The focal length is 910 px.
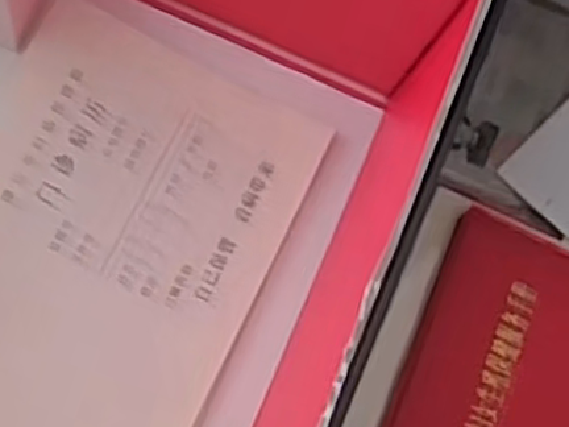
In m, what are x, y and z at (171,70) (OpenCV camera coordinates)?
(-0.048, -0.061, 0.385)

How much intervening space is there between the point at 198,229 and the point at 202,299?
29mm

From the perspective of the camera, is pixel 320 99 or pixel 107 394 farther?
pixel 320 99

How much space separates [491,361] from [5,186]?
0.204 meters

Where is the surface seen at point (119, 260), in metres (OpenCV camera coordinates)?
(-0.067, 0.019, 0.366)

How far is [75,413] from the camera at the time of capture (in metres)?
0.350

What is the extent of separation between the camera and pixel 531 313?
361 mm

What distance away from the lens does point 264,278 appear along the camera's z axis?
37.1 cm

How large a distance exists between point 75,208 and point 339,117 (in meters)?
0.117

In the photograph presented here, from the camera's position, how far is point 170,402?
354 mm

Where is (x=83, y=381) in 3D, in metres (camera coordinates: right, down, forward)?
(-0.079, 0.066, 0.353)

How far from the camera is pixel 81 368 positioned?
354 mm

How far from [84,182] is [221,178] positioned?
56mm

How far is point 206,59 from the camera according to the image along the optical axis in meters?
0.388

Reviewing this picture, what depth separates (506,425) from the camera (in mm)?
350

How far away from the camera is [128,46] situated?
1.259ft

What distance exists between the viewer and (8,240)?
360mm

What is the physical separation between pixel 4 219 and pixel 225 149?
0.095 metres

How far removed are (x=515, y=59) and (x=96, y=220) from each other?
0.193 metres
